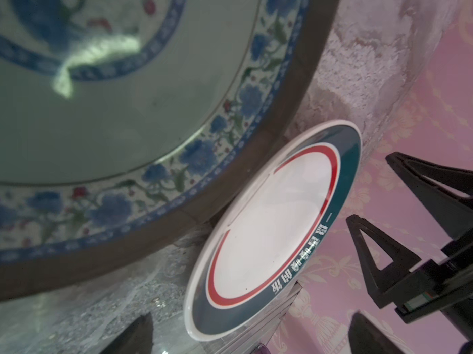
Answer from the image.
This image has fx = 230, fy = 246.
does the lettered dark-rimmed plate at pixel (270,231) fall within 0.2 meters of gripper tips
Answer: Yes.
